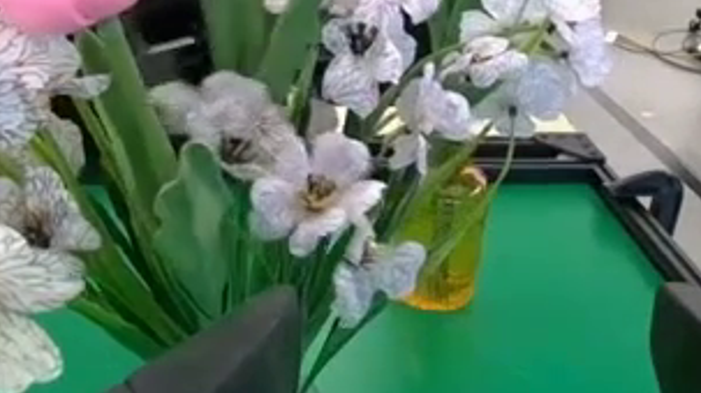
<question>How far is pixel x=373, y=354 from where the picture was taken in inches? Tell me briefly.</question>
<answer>Looks like 20.1 inches.</answer>
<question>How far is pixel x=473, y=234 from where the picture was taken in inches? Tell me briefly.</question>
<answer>Looks like 21.2 inches.</answer>
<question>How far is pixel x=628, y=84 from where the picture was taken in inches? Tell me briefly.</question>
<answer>Looks like 139.2 inches.</answer>
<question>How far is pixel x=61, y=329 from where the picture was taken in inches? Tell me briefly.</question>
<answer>Looks like 20.6 inches.</answer>
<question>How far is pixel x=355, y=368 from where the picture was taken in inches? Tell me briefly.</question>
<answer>Looks like 19.6 inches.</answer>
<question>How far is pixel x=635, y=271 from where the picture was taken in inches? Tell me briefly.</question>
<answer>Looks like 24.3 inches.</answer>
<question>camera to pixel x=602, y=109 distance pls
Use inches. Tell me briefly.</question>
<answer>Estimated at 127.1 inches.</answer>
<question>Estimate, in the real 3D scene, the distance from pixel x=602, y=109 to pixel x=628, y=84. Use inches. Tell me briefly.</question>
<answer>Around 16.4 inches.</answer>
